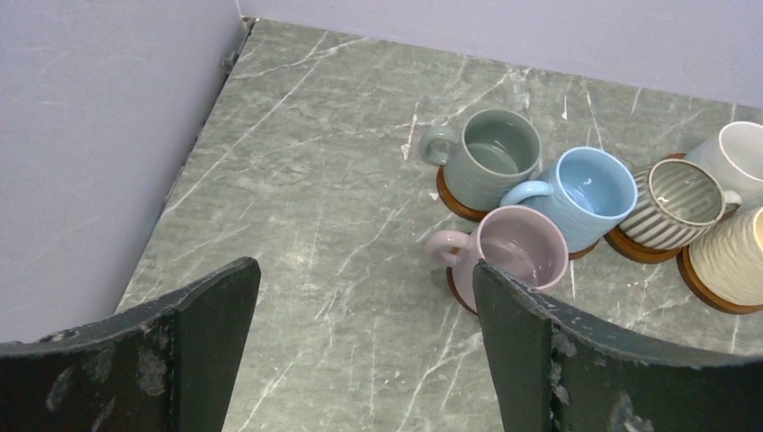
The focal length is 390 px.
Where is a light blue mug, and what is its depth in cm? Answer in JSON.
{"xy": [584, 191], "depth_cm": 46.1}
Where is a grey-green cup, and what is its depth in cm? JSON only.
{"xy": [486, 153], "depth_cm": 47.9}
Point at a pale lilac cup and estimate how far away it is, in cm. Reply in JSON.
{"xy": [515, 240], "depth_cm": 43.0}
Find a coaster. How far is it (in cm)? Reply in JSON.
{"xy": [722, 305], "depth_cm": 45.1}
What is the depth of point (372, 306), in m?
0.437
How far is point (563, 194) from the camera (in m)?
0.402
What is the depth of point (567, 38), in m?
0.573
